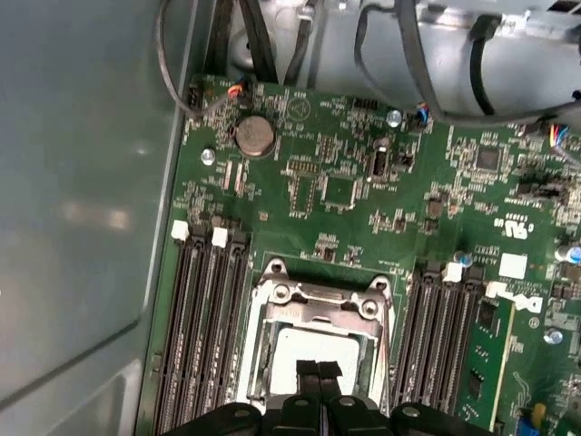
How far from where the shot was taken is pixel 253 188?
0.632 ft

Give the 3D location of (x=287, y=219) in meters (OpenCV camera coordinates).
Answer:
(-0.002, -0.002, 0.192)

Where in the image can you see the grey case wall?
[83, 200]

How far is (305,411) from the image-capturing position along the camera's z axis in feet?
0.33

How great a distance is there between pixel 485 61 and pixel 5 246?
23.4 centimetres

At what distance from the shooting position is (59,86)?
10.4 cm

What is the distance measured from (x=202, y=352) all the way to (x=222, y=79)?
148 millimetres

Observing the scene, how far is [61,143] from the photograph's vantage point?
0.356 feet

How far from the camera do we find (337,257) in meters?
0.19

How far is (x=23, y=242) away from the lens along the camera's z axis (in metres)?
0.10

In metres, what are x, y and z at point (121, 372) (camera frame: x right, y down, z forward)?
(-0.085, 0.075, 0.178)

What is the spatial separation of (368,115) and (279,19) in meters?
0.08

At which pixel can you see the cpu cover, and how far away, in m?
(313, 306), 0.185 m

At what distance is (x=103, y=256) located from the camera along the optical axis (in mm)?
143

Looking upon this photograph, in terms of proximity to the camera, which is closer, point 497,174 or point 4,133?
point 4,133

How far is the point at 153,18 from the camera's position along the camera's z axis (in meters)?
0.15

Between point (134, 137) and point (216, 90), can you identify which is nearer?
point (134, 137)

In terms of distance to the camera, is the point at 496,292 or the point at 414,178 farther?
the point at 414,178
